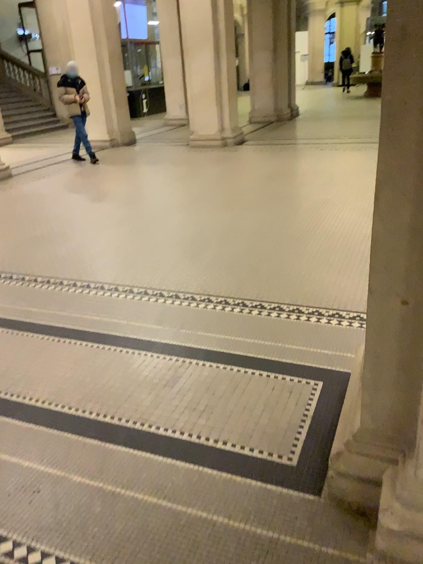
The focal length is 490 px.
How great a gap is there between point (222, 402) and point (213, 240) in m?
2.35

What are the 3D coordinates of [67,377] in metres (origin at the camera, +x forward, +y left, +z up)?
(2.61, 0.77, -0.51)

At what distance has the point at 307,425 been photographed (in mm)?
2122

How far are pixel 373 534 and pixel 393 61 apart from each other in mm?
1438

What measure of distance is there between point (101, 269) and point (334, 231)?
2098mm

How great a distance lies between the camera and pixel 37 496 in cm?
188

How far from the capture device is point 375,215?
1421 millimetres

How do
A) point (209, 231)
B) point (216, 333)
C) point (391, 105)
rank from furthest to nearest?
point (209, 231) → point (216, 333) → point (391, 105)

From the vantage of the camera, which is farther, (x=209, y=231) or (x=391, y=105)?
(x=209, y=231)

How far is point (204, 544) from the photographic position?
1.63m

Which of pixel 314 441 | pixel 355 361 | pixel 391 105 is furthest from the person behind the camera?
pixel 355 361

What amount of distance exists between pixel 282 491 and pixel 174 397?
0.75m

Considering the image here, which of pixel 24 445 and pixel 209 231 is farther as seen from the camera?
pixel 209 231

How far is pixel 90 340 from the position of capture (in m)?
2.97

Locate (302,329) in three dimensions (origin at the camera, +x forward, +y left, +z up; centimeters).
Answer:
(289, -54, -28)

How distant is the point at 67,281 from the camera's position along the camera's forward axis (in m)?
3.82

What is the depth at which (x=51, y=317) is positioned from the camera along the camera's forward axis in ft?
10.8

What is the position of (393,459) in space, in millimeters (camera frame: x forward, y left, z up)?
(1623, -608, -591)

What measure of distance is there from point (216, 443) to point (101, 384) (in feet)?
2.50

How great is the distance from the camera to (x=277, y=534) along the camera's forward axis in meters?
1.65

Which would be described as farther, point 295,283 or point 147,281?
point 147,281

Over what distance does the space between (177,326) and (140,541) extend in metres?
1.51

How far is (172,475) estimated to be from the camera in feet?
6.28
